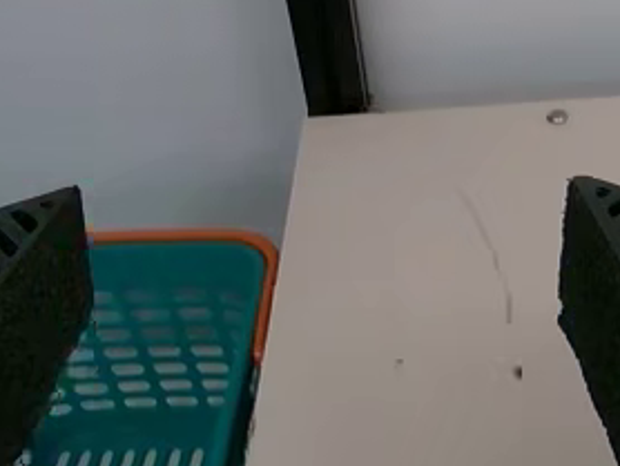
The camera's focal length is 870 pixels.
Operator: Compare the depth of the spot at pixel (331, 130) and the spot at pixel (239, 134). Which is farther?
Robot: spot at pixel (239, 134)
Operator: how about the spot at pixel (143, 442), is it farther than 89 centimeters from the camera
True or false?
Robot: false
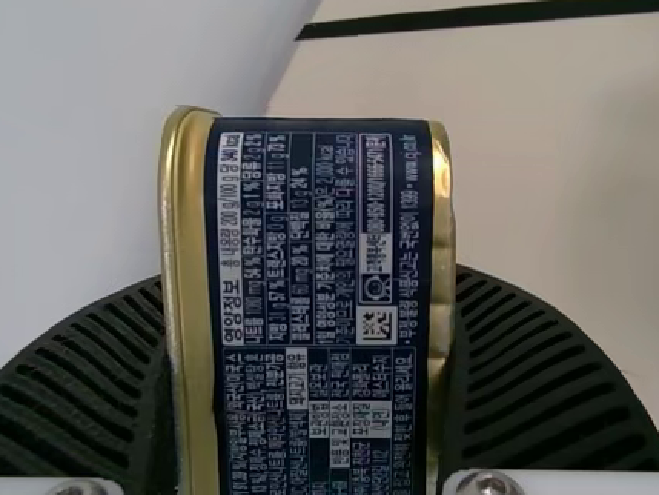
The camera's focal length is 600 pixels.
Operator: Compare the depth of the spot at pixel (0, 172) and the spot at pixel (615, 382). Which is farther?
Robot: spot at pixel (0, 172)
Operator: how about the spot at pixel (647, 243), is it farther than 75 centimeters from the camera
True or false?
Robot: false
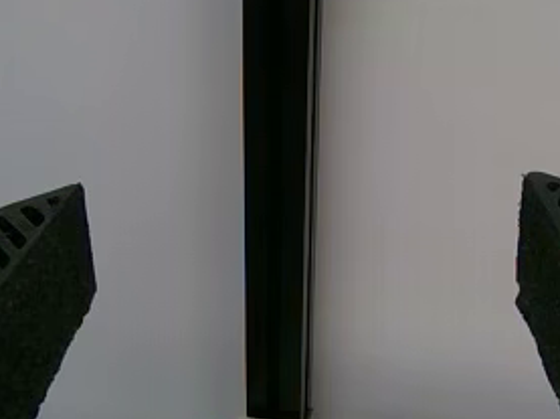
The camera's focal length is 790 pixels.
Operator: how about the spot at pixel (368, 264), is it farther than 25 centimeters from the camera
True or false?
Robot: true
